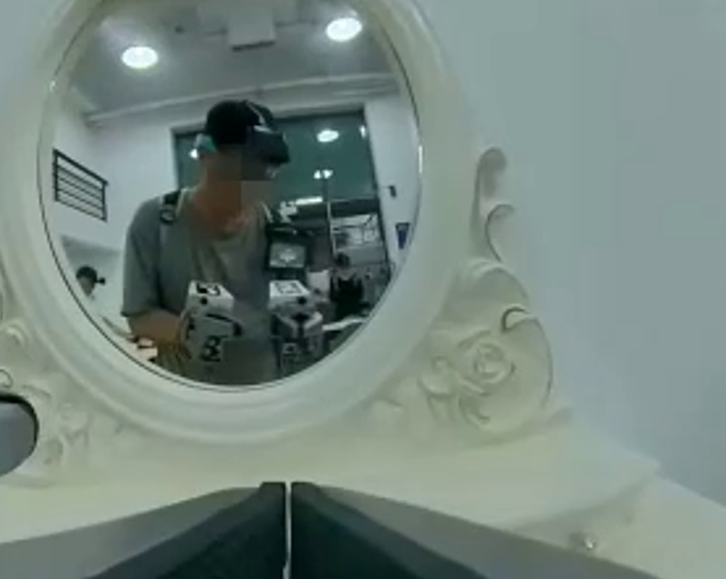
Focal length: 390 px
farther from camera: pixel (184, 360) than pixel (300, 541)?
yep
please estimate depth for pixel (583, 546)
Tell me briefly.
30.1 centimeters from the camera.
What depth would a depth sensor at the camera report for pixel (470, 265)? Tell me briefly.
Around 42.0 centimeters.
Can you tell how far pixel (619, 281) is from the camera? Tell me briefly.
Roughly 46.6 centimeters from the viewpoint.
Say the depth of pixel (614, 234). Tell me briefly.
Close to 46.9 centimeters.
